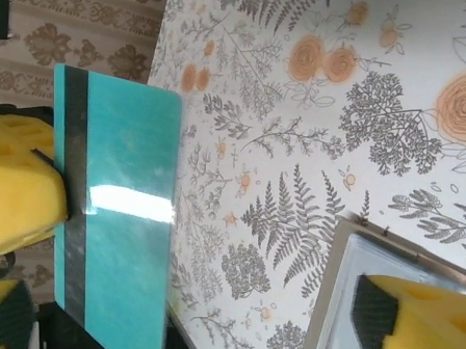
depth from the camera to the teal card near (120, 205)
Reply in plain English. Seen from the camera, the teal card near (120, 205) lies at a depth of 0.107 m.
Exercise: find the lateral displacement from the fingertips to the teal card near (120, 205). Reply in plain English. The lateral offset of the teal card near (120, 205) from the gripper fingertips is 0.019 m left.
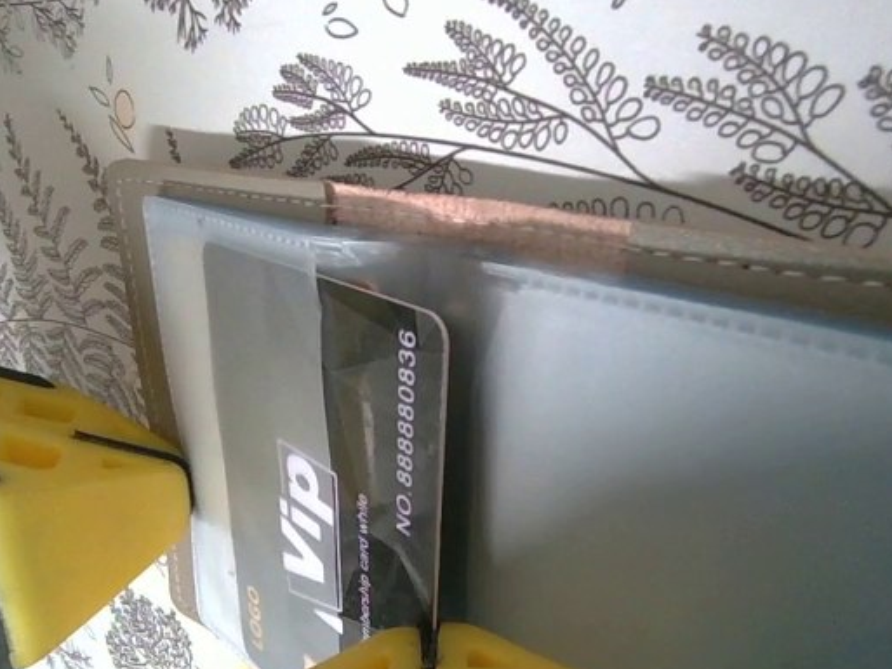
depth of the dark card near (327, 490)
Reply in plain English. Seen from the camera, the dark card near (327, 490) lies at a depth of 0.100 m.
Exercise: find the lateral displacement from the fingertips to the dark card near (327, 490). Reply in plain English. The lateral offset of the dark card near (327, 490) from the gripper fingertips is 0.015 m left.
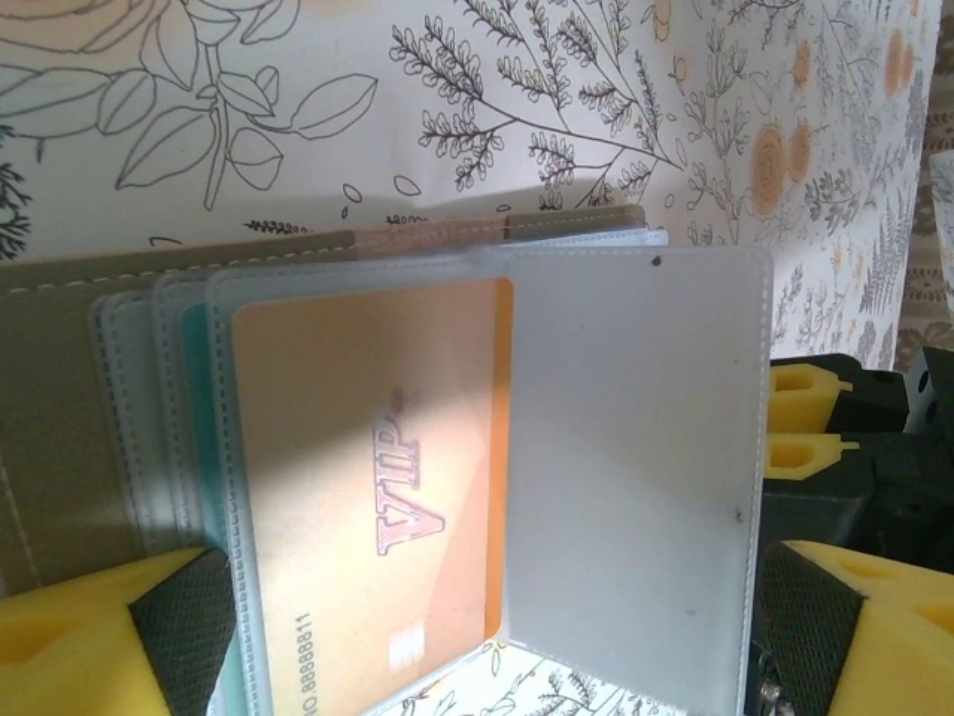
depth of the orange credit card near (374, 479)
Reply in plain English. Seen from the camera, the orange credit card near (374, 479) lies at a depth of 0.107 m.
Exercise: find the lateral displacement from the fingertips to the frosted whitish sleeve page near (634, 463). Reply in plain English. The lateral offset of the frosted whitish sleeve page near (634, 463) from the gripper fingertips is 0.028 m right.
